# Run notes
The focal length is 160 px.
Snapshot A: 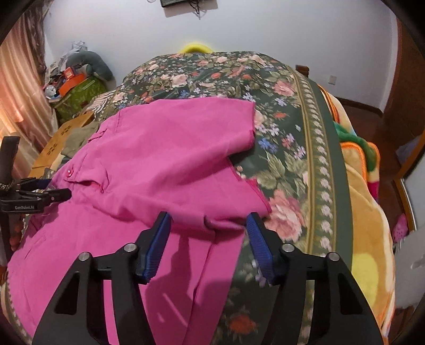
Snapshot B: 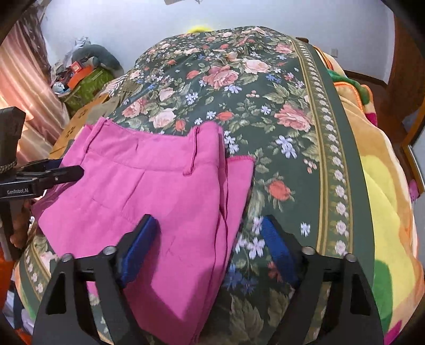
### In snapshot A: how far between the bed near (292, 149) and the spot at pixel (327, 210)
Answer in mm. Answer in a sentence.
That's roughly 93 mm.

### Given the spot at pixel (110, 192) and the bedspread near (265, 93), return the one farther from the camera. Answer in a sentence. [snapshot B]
The bedspread near (265, 93) is farther.

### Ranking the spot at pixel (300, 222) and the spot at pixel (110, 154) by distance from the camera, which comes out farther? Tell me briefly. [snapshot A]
Farther: the spot at pixel (110, 154)

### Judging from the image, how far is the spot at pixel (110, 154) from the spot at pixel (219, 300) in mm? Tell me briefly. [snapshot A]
Best guess: 232 mm.

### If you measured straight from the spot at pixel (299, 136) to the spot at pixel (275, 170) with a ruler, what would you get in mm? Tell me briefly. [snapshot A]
Looks like 79 mm.

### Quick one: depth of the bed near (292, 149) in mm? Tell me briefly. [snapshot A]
196 mm.

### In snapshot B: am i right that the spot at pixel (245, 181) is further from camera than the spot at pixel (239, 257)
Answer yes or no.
Yes

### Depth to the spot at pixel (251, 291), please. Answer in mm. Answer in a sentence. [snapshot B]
I'd say 86 mm.

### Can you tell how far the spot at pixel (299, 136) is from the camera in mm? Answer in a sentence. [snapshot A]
I'd estimate 207 mm.

